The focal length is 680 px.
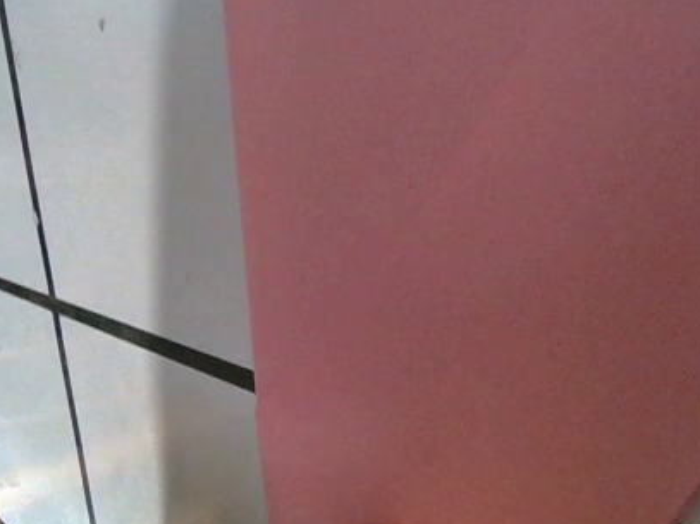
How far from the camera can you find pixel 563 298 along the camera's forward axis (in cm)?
6.5

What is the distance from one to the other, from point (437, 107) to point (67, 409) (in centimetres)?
13.8

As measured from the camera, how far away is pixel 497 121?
67 mm

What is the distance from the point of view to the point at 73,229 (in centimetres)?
14.5

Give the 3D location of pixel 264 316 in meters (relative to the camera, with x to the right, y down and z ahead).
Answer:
(-0.013, 0.008, 0.100)

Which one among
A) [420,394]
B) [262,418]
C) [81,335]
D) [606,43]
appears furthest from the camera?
[81,335]

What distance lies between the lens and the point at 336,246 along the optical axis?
0.283ft

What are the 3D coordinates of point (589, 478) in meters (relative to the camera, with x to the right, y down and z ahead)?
(0.024, 0.022, 0.066)

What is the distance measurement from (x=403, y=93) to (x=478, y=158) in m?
0.01

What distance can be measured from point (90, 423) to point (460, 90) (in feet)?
0.43

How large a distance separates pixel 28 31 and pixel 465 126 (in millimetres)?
110

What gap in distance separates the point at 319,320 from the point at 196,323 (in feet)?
0.11

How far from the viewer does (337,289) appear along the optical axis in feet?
0.29

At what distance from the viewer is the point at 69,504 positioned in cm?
18.5

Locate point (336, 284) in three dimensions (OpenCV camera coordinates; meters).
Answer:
(-0.002, 0.003, 0.087)

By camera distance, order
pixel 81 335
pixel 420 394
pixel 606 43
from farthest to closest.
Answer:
pixel 81 335
pixel 420 394
pixel 606 43

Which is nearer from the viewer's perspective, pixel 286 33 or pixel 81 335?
pixel 286 33

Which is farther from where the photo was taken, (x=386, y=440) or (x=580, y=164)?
(x=386, y=440)

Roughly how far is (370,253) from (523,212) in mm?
22

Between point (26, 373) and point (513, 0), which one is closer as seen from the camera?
point (513, 0)

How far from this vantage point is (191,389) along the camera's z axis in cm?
12.1

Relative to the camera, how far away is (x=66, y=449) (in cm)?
17.7

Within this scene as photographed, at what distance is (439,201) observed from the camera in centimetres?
7.3
